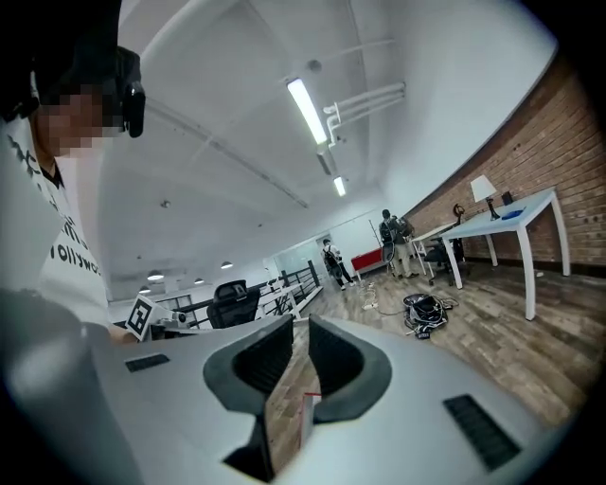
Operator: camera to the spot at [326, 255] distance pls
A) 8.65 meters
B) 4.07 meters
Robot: B) 4.07 meters
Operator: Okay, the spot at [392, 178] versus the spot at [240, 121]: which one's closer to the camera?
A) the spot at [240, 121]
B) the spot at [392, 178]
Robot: A) the spot at [240, 121]
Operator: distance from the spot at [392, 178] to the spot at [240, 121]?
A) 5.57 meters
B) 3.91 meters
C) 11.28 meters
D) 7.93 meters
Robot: B) 3.91 meters
